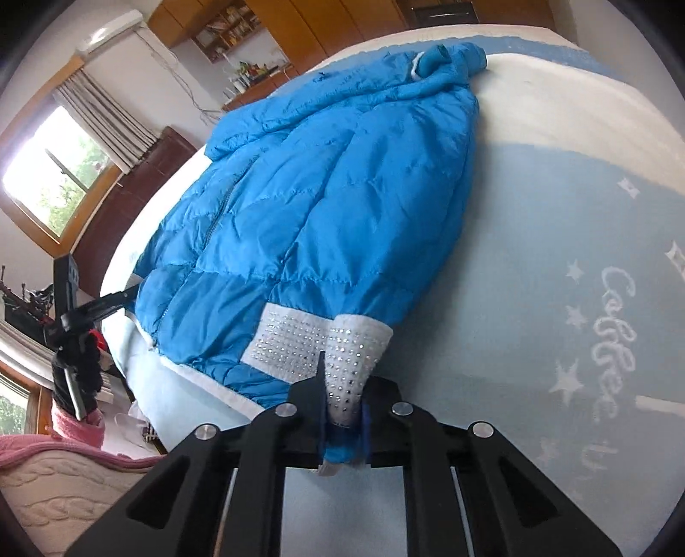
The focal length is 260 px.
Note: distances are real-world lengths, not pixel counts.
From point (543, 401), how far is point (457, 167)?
0.448 ft

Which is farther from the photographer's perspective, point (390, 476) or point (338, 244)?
point (338, 244)

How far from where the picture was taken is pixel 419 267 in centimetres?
12.0

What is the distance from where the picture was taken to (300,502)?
0.323 ft

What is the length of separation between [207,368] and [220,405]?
34 mm

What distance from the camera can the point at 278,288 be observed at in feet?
0.472

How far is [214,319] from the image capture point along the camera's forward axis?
0.152 metres

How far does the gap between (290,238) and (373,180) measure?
62 mm

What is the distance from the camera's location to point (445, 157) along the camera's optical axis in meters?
0.139

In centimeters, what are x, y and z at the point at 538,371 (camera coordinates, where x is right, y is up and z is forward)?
(8.7, -3.7, 8.9)

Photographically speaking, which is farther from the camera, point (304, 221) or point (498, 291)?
point (304, 221)

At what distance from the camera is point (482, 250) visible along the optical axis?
130mm

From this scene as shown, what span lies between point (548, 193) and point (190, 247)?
1.014 feet

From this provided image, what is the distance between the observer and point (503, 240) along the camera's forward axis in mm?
126

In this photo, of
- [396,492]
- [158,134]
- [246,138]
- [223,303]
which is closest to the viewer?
[396,492]

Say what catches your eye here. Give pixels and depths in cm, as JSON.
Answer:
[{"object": "blue jacket", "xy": [325, 193], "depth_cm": 16.3}]

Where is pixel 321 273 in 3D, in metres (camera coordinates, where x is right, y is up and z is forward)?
(-0.011, 0.008, 0.133)

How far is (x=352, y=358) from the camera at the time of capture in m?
0.095
